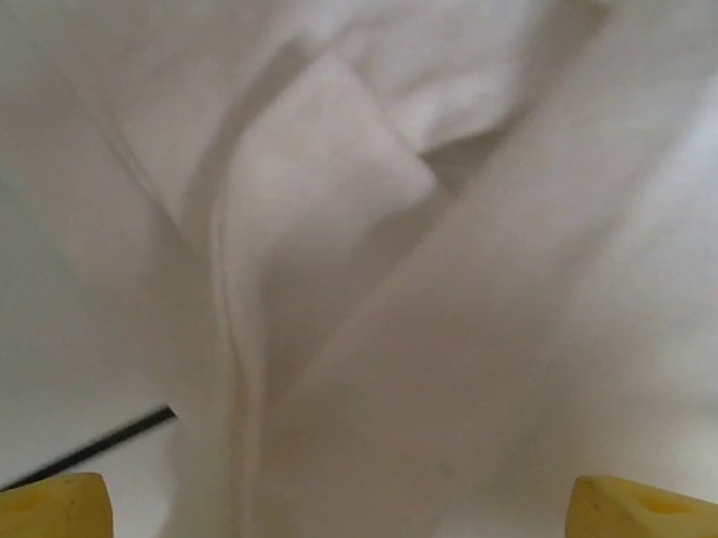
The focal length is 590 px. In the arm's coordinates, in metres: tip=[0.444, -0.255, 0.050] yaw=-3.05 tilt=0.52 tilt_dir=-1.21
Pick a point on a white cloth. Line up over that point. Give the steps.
White cloth: at (436, 354)
Going straight down, the gripper lands at: (357, 463)
Offset right in the image ≈ 0.016 m
Offset up in the image ≈ 0.022 m
Image right, in the arm's axes = (cos(yaw), sin(yaw)) = (cos(-3.05), sin(-3.05)) = (-0.996, -0.091)
Image up, in the arm's axes = (-sin(yaw), cos(yaw)) = (0.091, -0.996)
Move = offset right · image right + offset up · image up = 0.016 · (-0.996, -0.091) + 0.022 · (0.091, -0.996) = (-0.014, -0.023) m
Goal = tip + move = (0.444, -0.255) + (-0.014, -0.023) = (0.430, -0.278) m
Distance to move = √((-0.014)² + (-0.023)²) = 0.027 m
Lined up before moving (within 0.02 m)? 0.027 ≥ 0.02, so no
